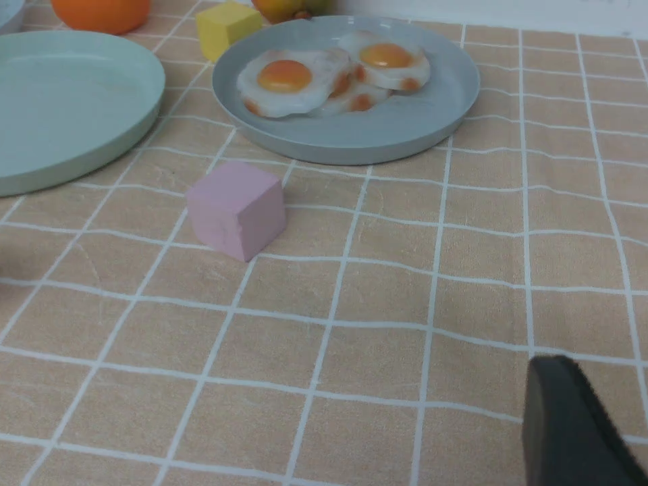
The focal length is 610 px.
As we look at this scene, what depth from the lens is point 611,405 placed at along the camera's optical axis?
0.251m

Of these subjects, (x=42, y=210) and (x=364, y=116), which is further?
(x=364, y=116)

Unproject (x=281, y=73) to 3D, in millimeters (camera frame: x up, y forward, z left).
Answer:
(119, 434, 29)

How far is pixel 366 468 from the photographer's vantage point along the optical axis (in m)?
0.237

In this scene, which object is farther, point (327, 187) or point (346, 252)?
point (327, 187)

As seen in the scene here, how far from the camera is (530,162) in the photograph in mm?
378

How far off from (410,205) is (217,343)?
5.39 inches

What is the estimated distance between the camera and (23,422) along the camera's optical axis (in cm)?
26.1

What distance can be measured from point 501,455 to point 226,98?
29.7 centimetres

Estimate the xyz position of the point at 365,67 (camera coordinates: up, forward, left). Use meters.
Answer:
(0.126, 0.441, -0.030)

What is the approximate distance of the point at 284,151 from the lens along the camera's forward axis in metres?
0.386

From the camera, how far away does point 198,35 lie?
1.722ft

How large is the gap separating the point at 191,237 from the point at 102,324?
0.221 ft

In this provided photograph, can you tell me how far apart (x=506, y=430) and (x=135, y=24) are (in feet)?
1.453

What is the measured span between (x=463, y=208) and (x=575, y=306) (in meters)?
0.088

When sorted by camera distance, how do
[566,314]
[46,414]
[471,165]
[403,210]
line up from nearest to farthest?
[46,414] → [566,314] → [403,210] → [471,165]

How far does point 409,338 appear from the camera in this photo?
0.282 metres

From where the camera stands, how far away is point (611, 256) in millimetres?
312

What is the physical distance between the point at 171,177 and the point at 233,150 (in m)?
0.044

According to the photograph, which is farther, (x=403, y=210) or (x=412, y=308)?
(x=403, y=210)

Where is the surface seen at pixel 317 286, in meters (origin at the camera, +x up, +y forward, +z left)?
(-0.022, 0.308, 0.003)

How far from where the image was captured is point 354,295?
0.993 ft

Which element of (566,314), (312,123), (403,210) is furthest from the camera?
(312,123)
